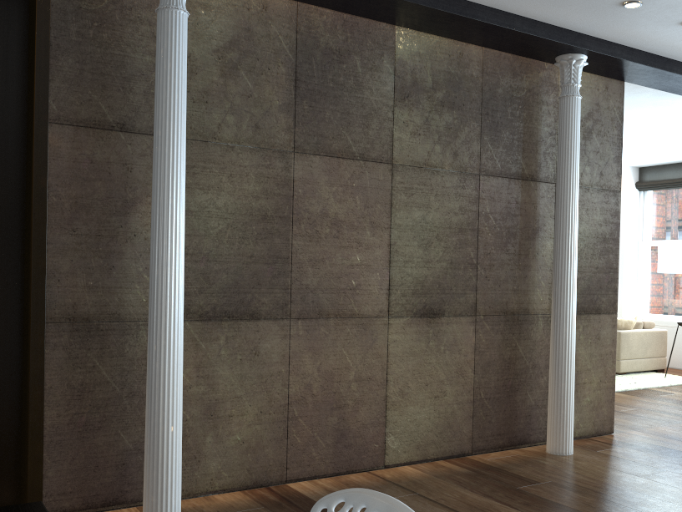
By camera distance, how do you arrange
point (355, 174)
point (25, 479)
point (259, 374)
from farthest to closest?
point (355, 174), point (259, 374), point (25, 479)

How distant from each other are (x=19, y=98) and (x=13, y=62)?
18 centimetres

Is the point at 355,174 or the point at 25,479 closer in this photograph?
the point at 25,479

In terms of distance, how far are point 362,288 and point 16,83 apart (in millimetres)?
2269

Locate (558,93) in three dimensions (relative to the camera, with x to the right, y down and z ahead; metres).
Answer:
(1.66, -1.24, 5.64)

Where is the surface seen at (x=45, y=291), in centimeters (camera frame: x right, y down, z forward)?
(-148, 18, 378)

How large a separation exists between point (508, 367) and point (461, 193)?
4.39 feet

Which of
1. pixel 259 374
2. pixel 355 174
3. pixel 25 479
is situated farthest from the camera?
pixel 355 174

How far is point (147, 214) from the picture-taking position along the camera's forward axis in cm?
405

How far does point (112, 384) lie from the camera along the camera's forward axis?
13.0ft

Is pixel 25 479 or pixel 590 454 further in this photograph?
pixel 590 454

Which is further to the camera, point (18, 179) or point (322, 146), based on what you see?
point (322, 146)

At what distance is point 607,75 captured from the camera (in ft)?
19.1

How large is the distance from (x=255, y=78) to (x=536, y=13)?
1895 mm

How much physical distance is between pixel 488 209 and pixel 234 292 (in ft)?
6.62

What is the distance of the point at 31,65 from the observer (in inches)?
153

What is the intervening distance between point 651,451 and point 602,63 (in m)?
2.93

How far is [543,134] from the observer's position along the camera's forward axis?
5.56m

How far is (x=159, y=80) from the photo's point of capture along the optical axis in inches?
151

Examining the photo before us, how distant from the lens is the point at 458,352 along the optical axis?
5.14 metres

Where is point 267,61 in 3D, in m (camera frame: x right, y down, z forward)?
(-0.43, -1.14, 4.41)

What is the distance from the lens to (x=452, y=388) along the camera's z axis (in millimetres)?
5120

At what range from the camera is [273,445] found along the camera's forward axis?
14.5 feet
